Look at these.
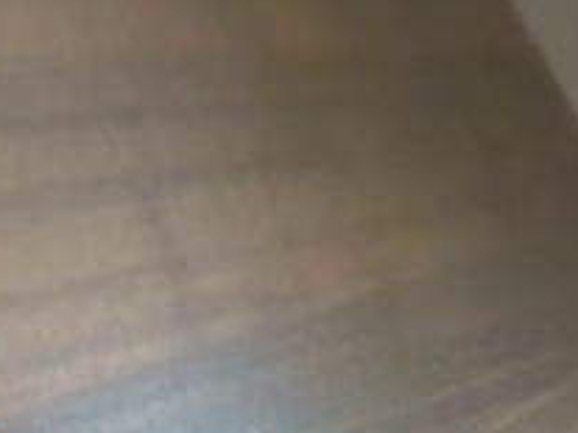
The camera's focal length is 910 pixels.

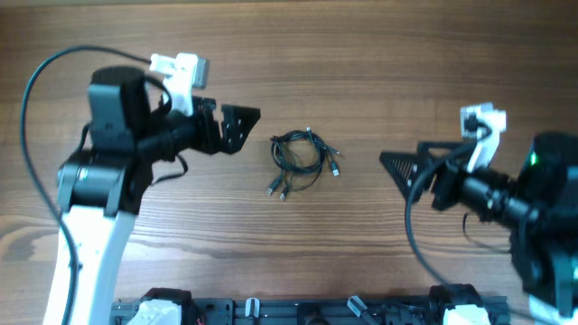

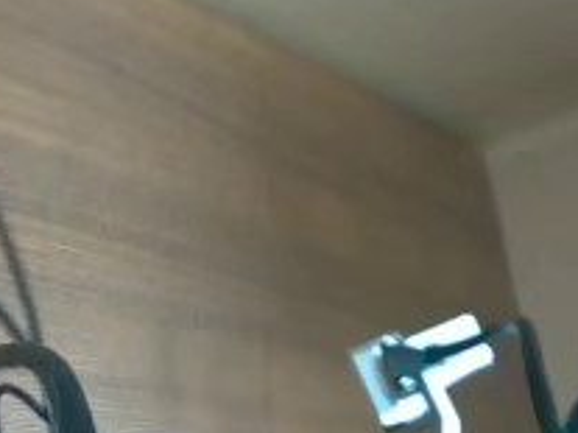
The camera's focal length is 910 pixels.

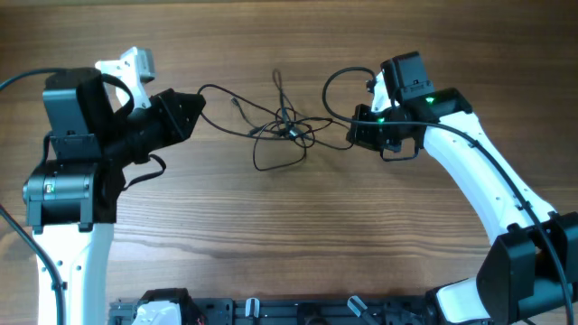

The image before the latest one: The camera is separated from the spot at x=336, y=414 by 0.730 meters.
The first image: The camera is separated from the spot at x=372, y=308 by 0.642 meters.
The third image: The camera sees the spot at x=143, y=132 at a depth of 0.653 meters.
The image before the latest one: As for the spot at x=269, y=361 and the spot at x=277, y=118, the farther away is the spot at x=277, y=118.
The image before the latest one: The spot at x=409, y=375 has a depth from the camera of 0.390 meters.
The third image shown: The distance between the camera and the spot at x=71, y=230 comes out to 0.565 meters.
